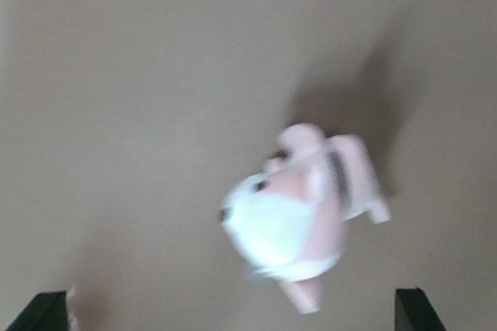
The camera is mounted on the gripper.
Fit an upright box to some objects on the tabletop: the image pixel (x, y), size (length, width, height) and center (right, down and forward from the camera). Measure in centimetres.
1. pink plush toy: [287, 219]; [13.8, 12.5, 16.6]; [6.5, 4.1, 57.5] cm

